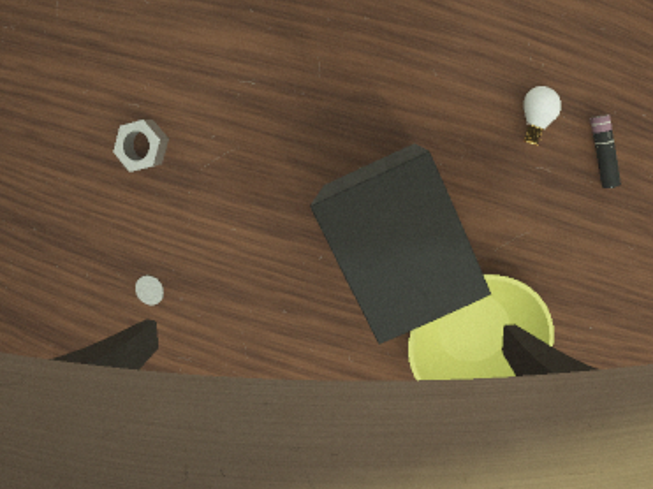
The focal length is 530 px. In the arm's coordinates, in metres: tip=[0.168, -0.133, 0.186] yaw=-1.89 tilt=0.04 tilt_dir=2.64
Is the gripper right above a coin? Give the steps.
Coin: pixel (150, 289)
Spot straight below the gripper: (346, 234)
Gap right in the image: about -0.149 m
Gap up in the image: about -0.062 m
Image right, in the arm's axes = (cos(yaw), sin(yaw)) = (cos(-1.89), sin(-1.89)) = (-0.314, -0.949)
Image up, in the arm's axes = (-sin(yaw), cos(yaw)) = (0.949, -0.314)
Move = gap right * image right + gap up * image up = -0.149 * (-0.314, -0.949) + (-0.062) * (0.949, -0.314) = (-0.012, 0.161) m
Goal = tip + move = (0.168, -0.133) + (-0.012, 0.161) = (0.156, 0.028) m
Length of the move = sqrt((-0.012)^2 + 0.161^2) = 0.161 m
Lined up (within 0.02 m)? 0.161 >= 0.02, so no
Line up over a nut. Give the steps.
Nut: pixel (127, 145)
Spot straight below the gripper: (346, 234)
Gap right in the image: about -0.156 m
Gap up in the image: about 0.044 m
Image right, in the arm's axes = (cos(yaw), sin(yaw)) = (cos(-1.89), sin(-1.89)) = (-0.314, -0.949)
Image up, in the arm's axes = (-sin(yaw), cos(yaw)) = (0.949, -0.314)
Move = gap right * image right + gap up * image up = -0.156 * (-0.314, -0.949) + 0.044 * (0.949, -0.314) = (0.091, 0.134) m
Goal = tip + move = (0.168, -0.133) + (0.091, 0.134) = (0.259, 0.001) m
Length of the move = sqrt(0.091^2 + 0.134^2) = 0.162 m
Lined up before moving (within 0.02 m)? 0.162 >= 0.02, so no
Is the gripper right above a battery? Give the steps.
Battery: pixel (606, 152)
Spot straight below the gripper: (346, 234)
Gap right in the image: about 0.174 m
Gap up in the image: about 0.041 m
Image right, in the arm's axes = (cos(yaw), sin(yaw)) = (cos(-1.89), sin(-1.89)) = (-0.314, -0.949)
Image up, in the arm's axes = (-sin(yaw), cos(yaw)) = (0.949, -0.314)
Move = gap right * image right + gap up * image up = 0.174 * (-0.314, -0.949) + 0.041 * (0.949, -0.314) = (-0.016, -0.178) m
Goal = tip + move = (0.168, -0.133) + (-0.016, -0.178) = (0.152, -0.311) m
Length of the move = sqrt((-0.016)^2 + (-0.178)^2) = 0.179 m
Lined up (within 0.02 m)? 0.179 >= 0.02, so no
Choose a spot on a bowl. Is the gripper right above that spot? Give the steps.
Bowl: pixel (477, 333)
Spot straight below the gripper: (346, 234)
Gap right in the image: about 0.090 m
Gap up in the image: about -0.091 m
Image right, in the arm's axes = (cos(yaw), sin(yaw)) = (cos(-1.89), sin(-1.89)) = (-0.314, -0.949)
Image up, in the arm's axes = (-sin(yaw), cos(yaw)) = (0.949, -0.314)
Move = gap right * image right + gap up * image up = 0.090 * (-0.314, -0.949) + (-0.091) * (0.949, -0.314) = (-0.115, -0.057) m
Goal = tip + move = (0.168, -0.133) + (-0.115, -0.057) = (0.053, -0.190) m
Length of the move = sqrt((-0.115)^2 + (-0.057)^2) = 0.128 m
Lined up (within 0.02 m)? 0.128 >= 0.02, so no
